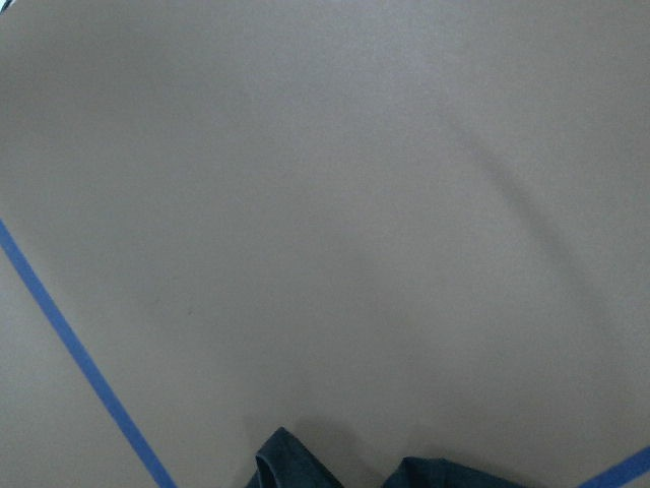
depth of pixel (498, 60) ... 222 mm
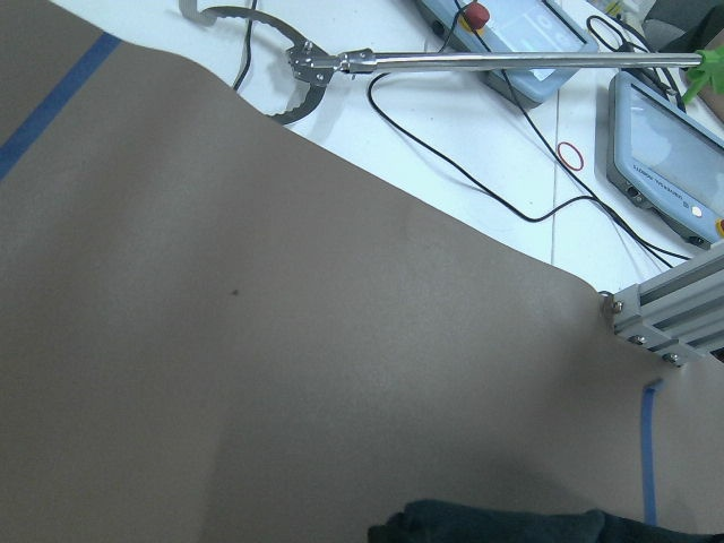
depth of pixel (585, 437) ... 316 mm
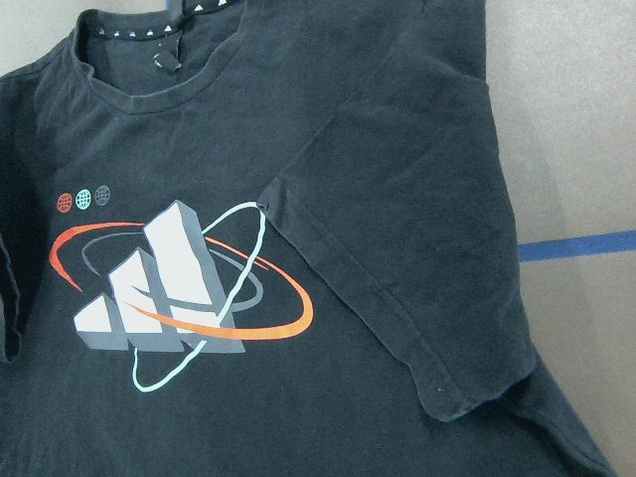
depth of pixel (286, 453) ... 287 mm
